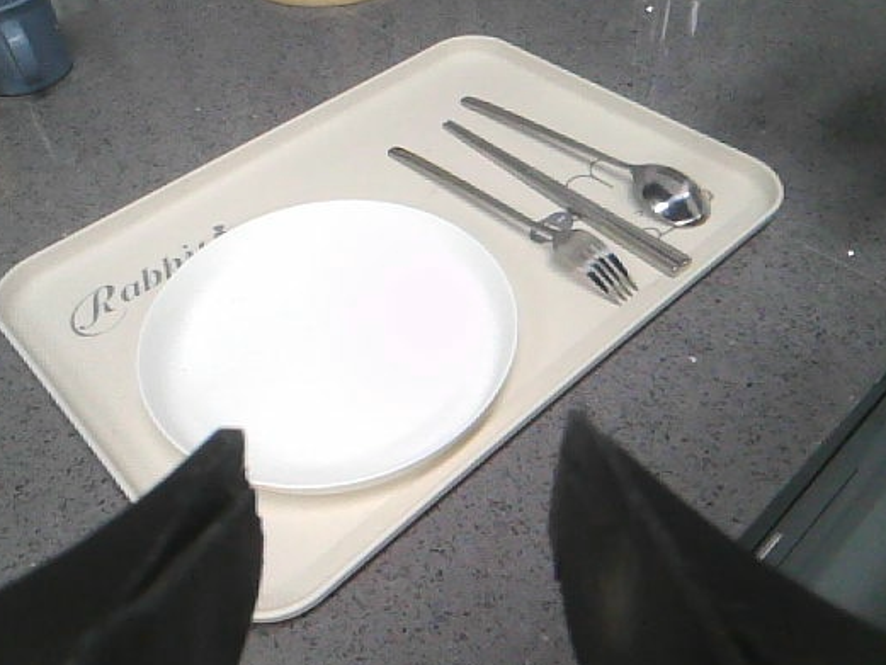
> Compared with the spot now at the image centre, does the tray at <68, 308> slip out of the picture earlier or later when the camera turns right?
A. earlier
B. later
A
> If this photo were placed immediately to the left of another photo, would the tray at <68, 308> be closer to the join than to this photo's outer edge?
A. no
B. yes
A
